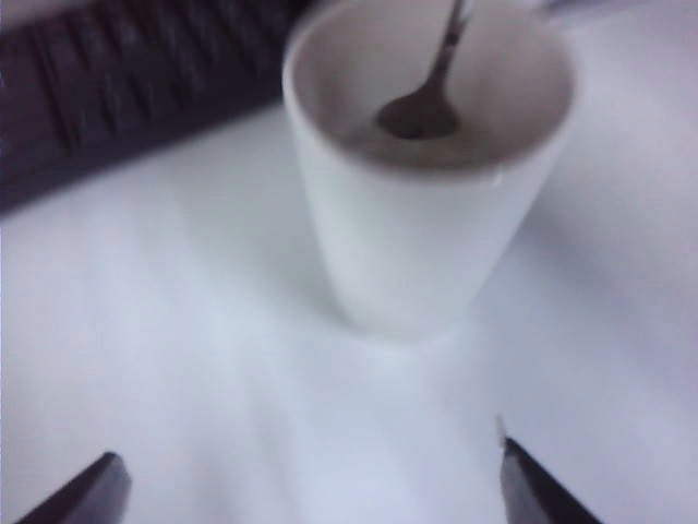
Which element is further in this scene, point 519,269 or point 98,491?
point 519,269

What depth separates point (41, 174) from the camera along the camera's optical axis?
9.85 inches

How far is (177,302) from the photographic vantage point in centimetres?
23.9

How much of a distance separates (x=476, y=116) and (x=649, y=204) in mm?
145

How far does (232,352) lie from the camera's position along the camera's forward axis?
0.743 feet

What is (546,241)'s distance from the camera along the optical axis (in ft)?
0.830

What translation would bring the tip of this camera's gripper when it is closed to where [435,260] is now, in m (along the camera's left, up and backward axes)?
(-0.032, 0.039, -0.050)

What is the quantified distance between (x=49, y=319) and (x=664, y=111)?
0.354 meters

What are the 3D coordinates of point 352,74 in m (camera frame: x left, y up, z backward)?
(0.002, 0.061, -0.160)

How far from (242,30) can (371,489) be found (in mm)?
257

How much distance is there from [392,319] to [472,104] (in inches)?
3.35

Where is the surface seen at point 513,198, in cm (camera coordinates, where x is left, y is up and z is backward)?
(-4.1, 1.7, -13.1)

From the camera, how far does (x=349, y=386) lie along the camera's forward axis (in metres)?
0.218

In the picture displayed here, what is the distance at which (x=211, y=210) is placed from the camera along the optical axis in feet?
0.869

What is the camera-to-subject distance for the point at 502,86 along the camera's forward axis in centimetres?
16.1

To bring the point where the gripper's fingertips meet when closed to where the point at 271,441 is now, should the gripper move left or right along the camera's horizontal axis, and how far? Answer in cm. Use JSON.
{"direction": "left", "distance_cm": 2.7}

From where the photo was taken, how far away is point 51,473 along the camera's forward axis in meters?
0.202

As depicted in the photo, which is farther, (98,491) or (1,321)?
(1,321)

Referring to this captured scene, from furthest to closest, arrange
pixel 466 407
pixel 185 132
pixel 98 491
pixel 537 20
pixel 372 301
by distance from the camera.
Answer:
pixel 185 132 > pixel 466 407 > pixel 372 301 > pixel 537 20 > pixel 98 491

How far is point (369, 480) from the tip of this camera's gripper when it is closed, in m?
0.116

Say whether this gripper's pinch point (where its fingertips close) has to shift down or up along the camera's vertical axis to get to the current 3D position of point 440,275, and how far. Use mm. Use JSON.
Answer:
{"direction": "up", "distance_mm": 34}

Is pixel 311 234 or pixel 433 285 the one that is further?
pixel 311 234

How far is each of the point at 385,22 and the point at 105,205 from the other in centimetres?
18.8

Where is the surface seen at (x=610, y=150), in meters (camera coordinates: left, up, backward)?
(-0.143, 0.064, -0.282)

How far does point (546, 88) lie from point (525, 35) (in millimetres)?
17

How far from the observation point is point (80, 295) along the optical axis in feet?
0.791

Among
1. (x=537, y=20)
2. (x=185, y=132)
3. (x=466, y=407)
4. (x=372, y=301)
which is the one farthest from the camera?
(x=185, y=132)
